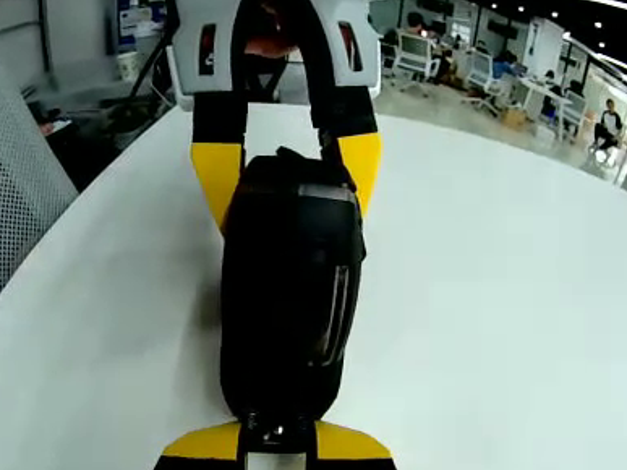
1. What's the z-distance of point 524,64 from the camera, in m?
4.179 m
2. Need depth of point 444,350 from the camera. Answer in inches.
6.5 in
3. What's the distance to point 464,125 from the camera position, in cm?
315.8 cm
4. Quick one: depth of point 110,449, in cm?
10.1 cm
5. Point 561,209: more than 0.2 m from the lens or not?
yes
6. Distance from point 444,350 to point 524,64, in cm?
588.9 cm
